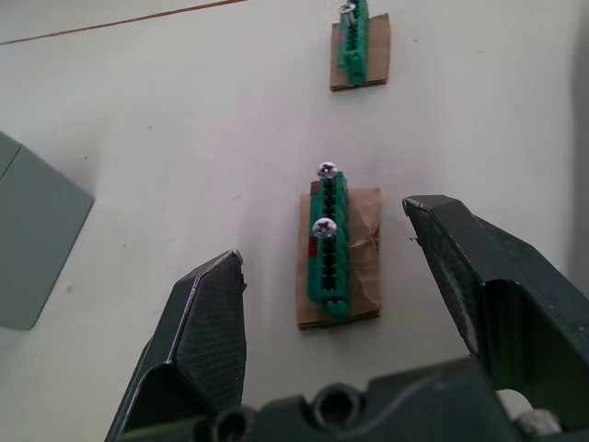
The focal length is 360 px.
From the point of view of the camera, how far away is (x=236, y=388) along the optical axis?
0.082 m

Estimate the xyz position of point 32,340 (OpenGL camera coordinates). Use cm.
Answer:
(-10.7, -4.9, -14.5)

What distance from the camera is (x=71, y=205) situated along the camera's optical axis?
16.2 centimetres

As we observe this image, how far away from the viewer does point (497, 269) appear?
2.48 inches

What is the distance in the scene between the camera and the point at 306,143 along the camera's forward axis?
14.7cm

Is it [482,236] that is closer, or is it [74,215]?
[482,236]

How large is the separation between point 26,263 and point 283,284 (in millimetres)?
109

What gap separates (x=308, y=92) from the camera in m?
0.159

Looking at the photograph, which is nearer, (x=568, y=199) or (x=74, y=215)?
(x=568, y=199)

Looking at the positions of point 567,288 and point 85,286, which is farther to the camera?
point 85,286

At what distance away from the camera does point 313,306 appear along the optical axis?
11.0 cm

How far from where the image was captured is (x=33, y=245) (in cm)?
14.8

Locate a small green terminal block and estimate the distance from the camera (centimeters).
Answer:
(329, 252), 10.4 centimeters

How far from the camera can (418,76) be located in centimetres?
14.6

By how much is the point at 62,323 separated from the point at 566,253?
0.591 ft

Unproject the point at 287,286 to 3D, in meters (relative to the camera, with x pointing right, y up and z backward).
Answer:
(-0.003, -0.022, -0.117)

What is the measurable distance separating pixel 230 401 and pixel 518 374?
5.6 centimetres
